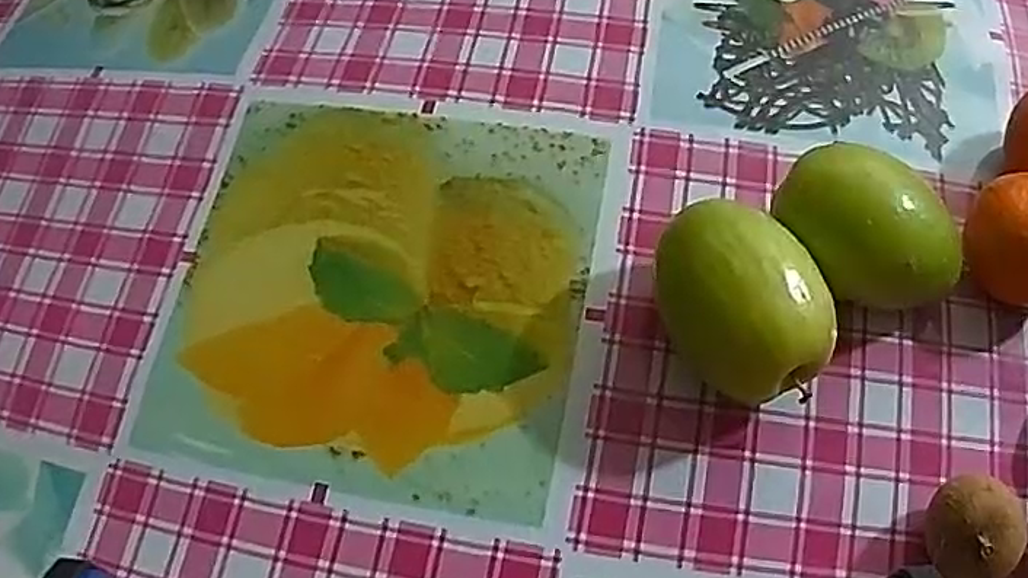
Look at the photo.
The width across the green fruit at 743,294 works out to 4.9 centimeters.
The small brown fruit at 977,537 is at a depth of 17.7 centimeters.
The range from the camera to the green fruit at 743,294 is 19.4 centimeters.
